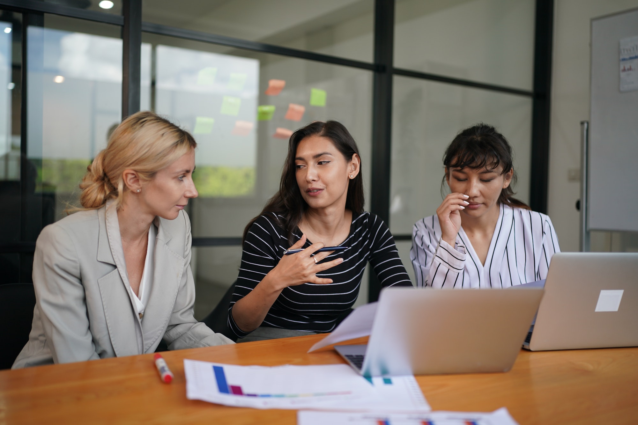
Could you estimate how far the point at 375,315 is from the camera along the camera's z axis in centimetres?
90

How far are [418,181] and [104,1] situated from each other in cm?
225

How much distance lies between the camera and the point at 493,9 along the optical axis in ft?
12.7

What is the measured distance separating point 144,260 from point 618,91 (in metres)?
2.81

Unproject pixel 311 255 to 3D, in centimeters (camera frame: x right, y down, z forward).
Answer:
(-2, 13, 151)

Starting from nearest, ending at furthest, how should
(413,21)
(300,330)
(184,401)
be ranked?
1. (184,401)
2. (300,330)
3. (413,21)

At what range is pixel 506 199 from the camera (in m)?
1.96

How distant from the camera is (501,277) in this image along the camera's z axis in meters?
1.79

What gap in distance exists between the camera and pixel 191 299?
1.57 meters

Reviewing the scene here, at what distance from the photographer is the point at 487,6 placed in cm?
384

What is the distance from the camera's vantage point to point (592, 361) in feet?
3.82

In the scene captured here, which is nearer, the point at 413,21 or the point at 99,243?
the point at 99,243

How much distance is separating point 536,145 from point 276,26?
2396 mm

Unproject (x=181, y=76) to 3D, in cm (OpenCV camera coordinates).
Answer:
(-74, -74, 270)

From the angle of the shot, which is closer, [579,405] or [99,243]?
[579,405]

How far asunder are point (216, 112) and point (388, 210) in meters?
1.31

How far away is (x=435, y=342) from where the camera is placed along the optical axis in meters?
0.98

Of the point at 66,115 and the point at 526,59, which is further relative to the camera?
the point at 526,59

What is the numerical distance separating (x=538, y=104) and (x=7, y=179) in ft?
12.3

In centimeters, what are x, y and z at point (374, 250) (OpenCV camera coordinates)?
(21, 14, 188)

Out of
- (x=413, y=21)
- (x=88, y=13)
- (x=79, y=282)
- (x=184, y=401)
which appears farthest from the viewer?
(x=413, y=21)

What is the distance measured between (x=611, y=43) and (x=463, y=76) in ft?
3.35

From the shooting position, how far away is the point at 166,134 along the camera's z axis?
146 cm
